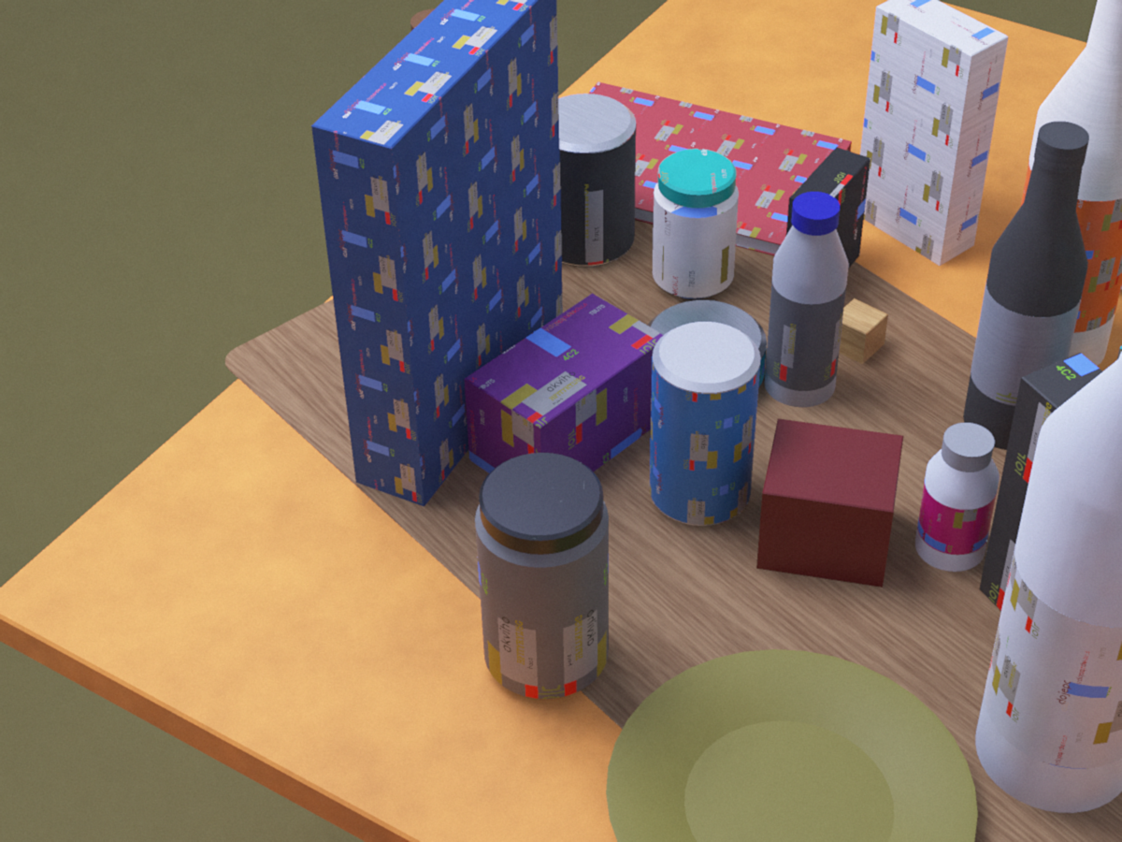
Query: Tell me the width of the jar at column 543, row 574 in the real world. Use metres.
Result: Roughly 0.07 m
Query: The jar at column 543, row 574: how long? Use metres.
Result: Roughly 0.15 m
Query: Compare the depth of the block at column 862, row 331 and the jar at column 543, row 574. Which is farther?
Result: The block
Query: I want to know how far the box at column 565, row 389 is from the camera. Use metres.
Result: Roughly 1.20 m
